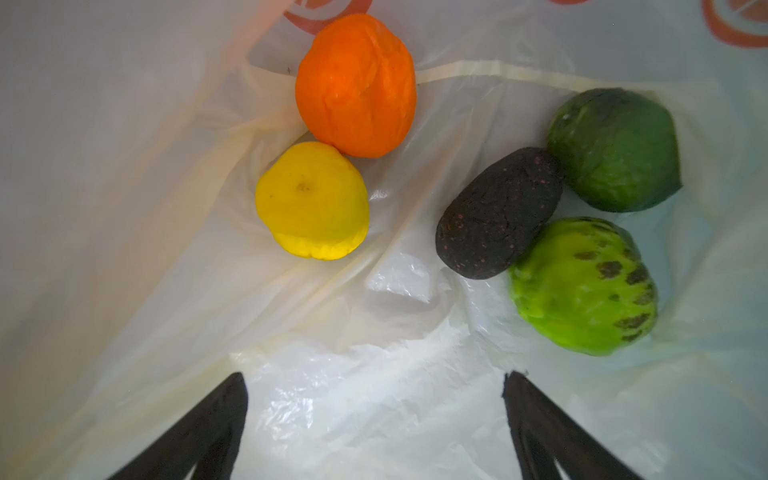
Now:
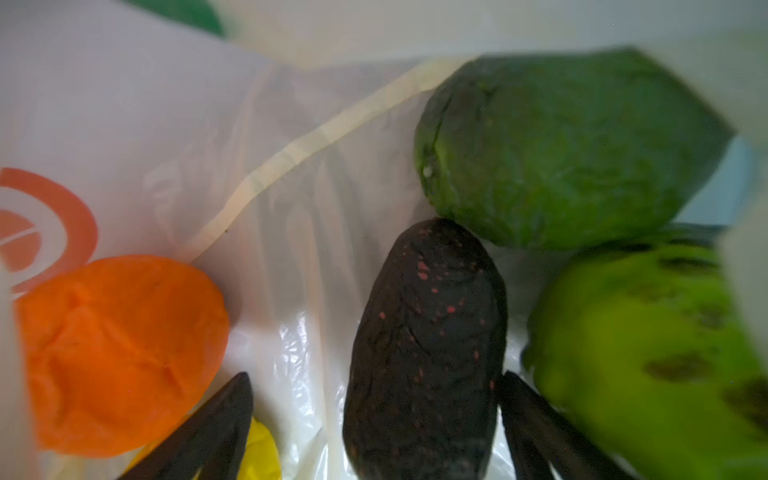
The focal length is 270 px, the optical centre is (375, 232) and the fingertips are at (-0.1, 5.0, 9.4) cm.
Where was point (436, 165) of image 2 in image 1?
[574, 116]
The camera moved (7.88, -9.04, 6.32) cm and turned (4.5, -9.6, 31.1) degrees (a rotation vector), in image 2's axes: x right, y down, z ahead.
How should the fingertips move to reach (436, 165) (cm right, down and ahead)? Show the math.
Same point in image 1: (574, 116)
Lens distortion: small
Corrected for the turn = (574, 116) rotated by (-4.5, 9.6, -31.1) degrees = (544, 24)
Parallax in y = 24 - 165 = -141 px
Pixels from centre = 24 - 232 = -208 px
Depth = (focal length * move down - pixels from centre * move ahead) / parallax = (270 * (-9.04) - (-208) * 6.32) / (-141) = (-2440.8 - (-1314.56)) / (-141) = -1126.24 / (-141) = 8.0 cm
Right of the camera = (x - centre x) * depth / focal length = (436 - 375) * 8.0 / 270 = 1.8 cm
Down from the camera = (y - centre y) * depth / focal length = (165 - 232) * 8.0 / 270 = -2.0 cm
From the fingertips = (right, down, depth) - fingertips = (1.8, -2.0, 8.0) - (-0.1, 5.0, 9.4) = (1.9, -7.0, -1.4) cm
Is that point where the fingertips would close? no
